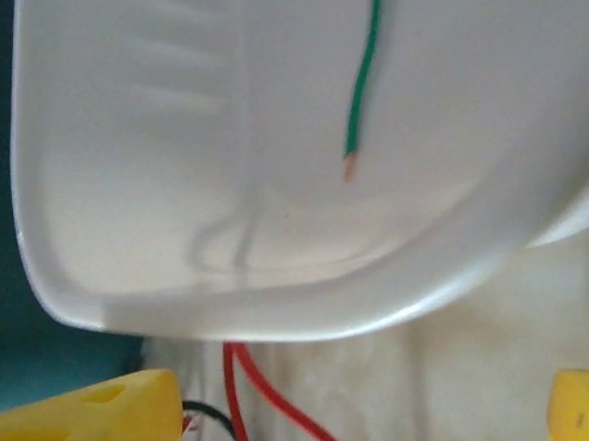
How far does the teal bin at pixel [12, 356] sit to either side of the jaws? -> 12.0 centimetres left.
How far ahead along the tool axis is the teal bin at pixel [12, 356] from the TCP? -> Estimated 6.5 centimetres.
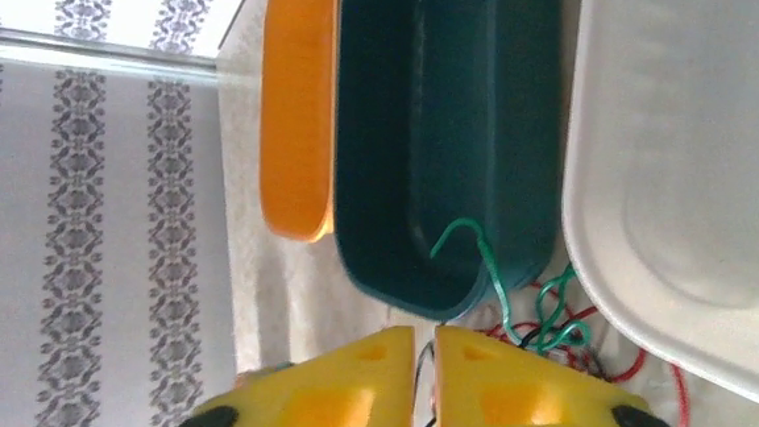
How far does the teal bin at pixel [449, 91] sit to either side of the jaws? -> 2.1 centimetres right.
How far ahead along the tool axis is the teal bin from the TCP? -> Estimated 28.5 centimetres.
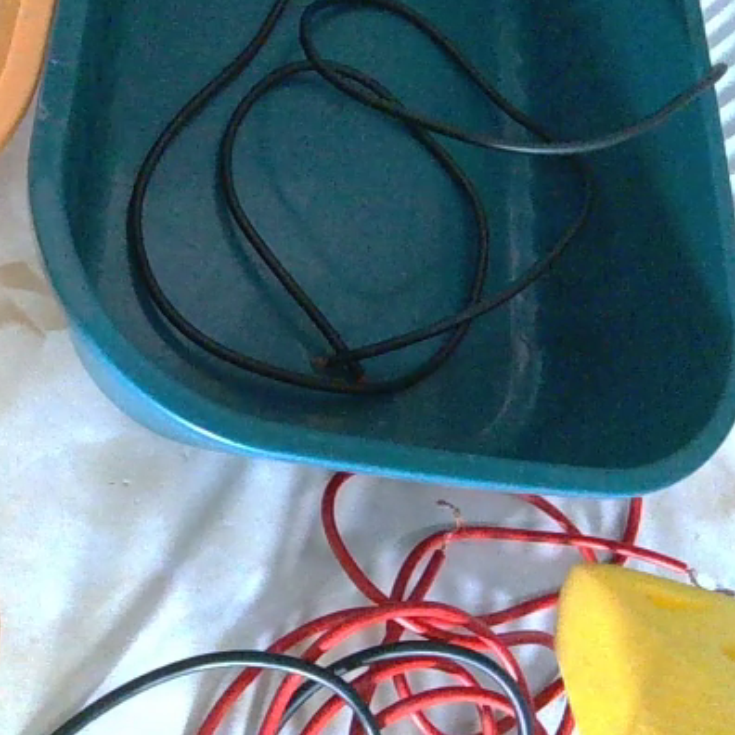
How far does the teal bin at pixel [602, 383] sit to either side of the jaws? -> 8.9 centimetres right.
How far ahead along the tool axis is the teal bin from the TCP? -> Estimated 10.3 centimetres.
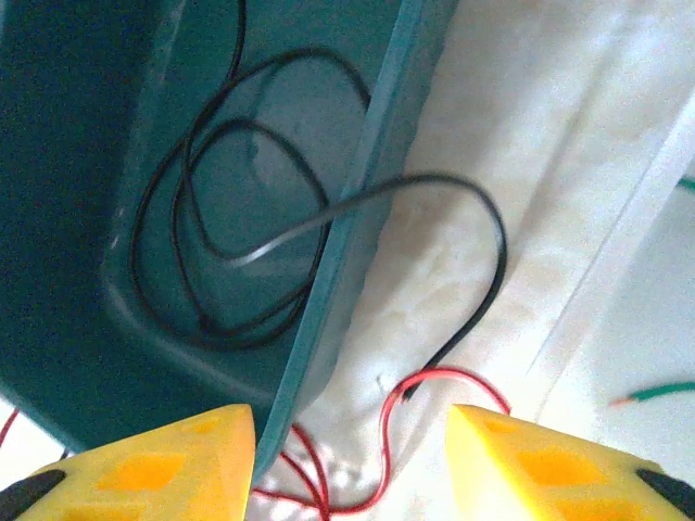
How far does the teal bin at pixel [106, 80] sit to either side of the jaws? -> 11.2 centimetres left.
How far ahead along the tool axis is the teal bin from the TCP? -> Estimated 14.7 centimetres.
